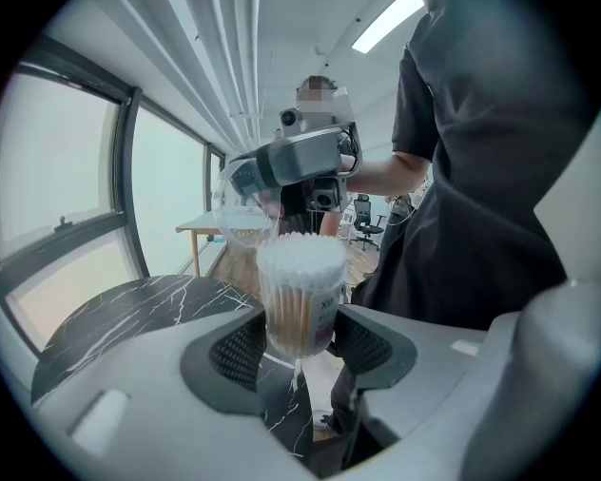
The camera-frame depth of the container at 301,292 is 7.9 cm.
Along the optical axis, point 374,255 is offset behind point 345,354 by 249.2 cm.
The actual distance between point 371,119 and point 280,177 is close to 383.8 cm.
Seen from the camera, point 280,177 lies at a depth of 7.2 cm.
